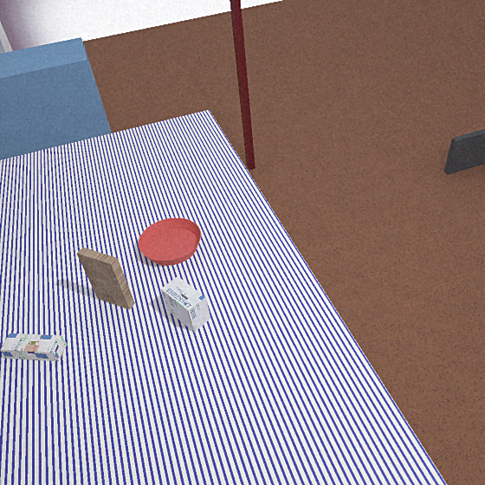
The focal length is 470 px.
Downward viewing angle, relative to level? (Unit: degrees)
43 deg.

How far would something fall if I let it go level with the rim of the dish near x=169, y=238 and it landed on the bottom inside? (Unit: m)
0.02 m.

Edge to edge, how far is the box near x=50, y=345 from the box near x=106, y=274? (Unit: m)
0.09 m.

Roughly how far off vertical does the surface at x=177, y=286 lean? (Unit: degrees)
90 deg.

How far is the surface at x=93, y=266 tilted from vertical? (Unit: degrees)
0 deg.

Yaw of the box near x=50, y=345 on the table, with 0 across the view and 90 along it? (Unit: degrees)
7 deg.

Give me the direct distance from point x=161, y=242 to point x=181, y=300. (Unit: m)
0.20 m.

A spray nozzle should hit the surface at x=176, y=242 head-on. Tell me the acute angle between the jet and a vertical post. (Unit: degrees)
0 deg.

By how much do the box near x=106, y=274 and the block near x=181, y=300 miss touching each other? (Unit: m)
0.06 m.

